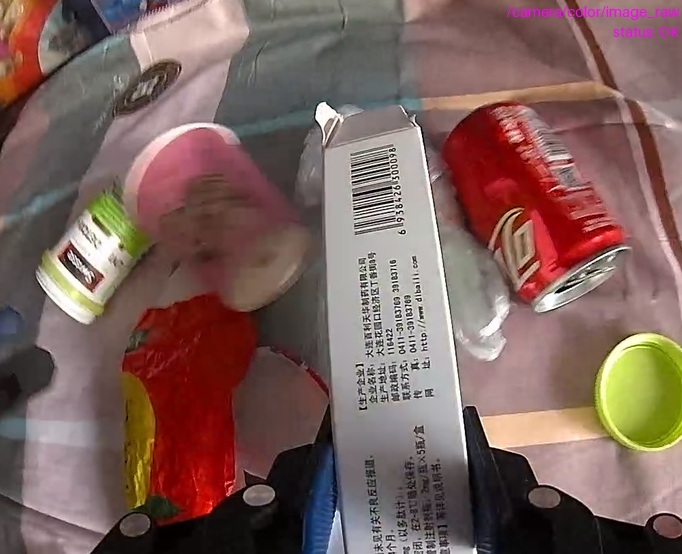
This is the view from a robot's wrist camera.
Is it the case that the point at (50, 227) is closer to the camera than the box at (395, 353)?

no

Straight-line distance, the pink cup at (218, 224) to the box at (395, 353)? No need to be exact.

It's about 12 centimeters.

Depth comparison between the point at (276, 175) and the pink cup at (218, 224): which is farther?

I think the point at (276, 175).

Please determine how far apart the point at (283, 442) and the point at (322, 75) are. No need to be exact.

It comes to 25 centimeters.

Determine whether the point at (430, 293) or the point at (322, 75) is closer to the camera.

The closer one is the point at (430, 293).

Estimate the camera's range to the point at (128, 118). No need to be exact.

I'd estimate 34 centimeters.

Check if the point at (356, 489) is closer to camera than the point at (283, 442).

yes

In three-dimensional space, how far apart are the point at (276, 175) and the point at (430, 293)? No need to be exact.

My estimate is 18 centimeters.

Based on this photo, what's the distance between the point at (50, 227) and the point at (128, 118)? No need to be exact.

Best guess: 12 centimeters.

